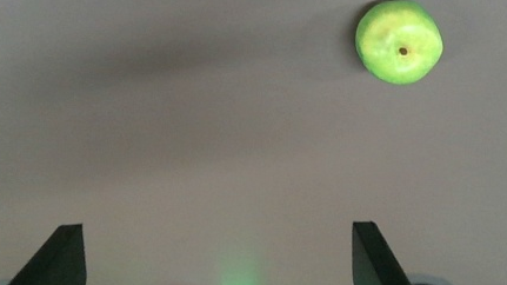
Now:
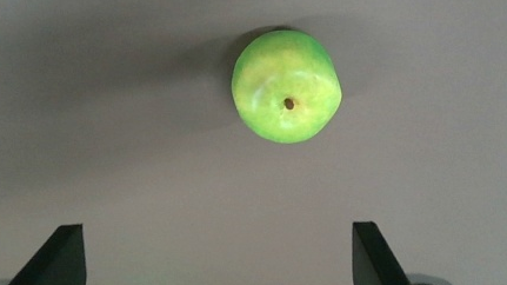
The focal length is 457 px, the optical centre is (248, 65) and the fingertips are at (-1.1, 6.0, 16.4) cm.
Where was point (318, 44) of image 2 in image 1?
[425, 10]
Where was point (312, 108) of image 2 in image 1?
[421, 55]
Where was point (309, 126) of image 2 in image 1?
[418, 69]
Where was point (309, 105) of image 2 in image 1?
[419, 52]
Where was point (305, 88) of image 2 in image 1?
[417, 38]
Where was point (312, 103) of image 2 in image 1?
[421, 50]
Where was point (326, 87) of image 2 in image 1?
[433, 40]
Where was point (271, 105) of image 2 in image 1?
[390, 50]
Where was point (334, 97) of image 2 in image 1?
[438, 48]
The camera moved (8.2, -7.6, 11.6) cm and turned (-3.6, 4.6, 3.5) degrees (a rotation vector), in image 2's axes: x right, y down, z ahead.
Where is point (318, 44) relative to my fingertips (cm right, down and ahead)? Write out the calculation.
Match in image 1: (425, 10)
Lens distortion: small
Without the rotation = (425, 10) rotated by (3.6, -4.6, -3.5) degrees = (381, -27)
Parallax in y = -27 - 44 = -71 px
Pixels from centre = -27 - 65 = -92 px
Depth = (focal length × move down - pixels from centre × move ahead) / parallax = (457 × (-7.6) - (-92) × 11.6) / (-71) = (-3473.2 - (-1067.2)) / (-71) = -2406 / (-71) = 33.9 cm
Right of the camera = (x - centre x) × depth / focal length = (318 - 248) × 33.9 / 457 = 5.2 cm
Down from the camera = (y - centre y) × depth / focal length = (44 - 65) × 33.9 / 457 = -1.6 cm
From the fingertips = (right, down, depth) - fingertips = (5.2, -1.6, 33.9) - (-1.1, 6.0, 16.4) = (6.3, -7.6, 17.5) cm
Between the fingers? no
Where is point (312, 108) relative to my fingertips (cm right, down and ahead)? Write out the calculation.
Match in image 1: (421, 55)
Lens distortion: small
Without the rotation = (421, 55) rotated by (3.6, -4.6, -3.5) degrees = (379, 18)
Parallax in y = 18 - 108 = -90 px
Pixels from centre = 18 - 65 = -47 px
Depth = (focal length × move down - pixels from centre × move ahead) / parallax = (457 × (-7.6) - (-47) × 11.6) / (-90) = (-3473.2 - (-545.2)) / (-90) = -2928 / (-90) = 32.5 cm
Right of the camera = (x - centre x) × depth / focal length = (312 - 248) × 32.5 / 457 = 4.6 cm
Down from the camera = (y - centre y) × depth / focal length = (108 - 65) × 32.5 / 457 = 3.1 cm
From the fingertips = (right, down, depth) - fingertips = (4.6, 3.1, 32.5) - (-1.1, 6.0, 16.4) = (5.7, -2.9, 16.1) cm
Between the fingers? no
